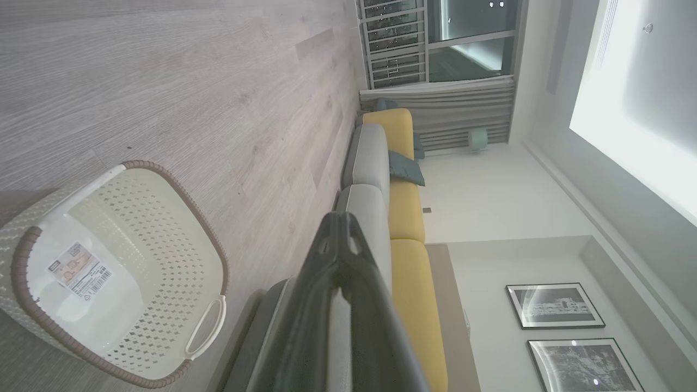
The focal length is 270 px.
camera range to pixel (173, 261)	1.7 feet
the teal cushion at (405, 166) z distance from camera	10.5 feet
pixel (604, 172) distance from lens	9.1 feet
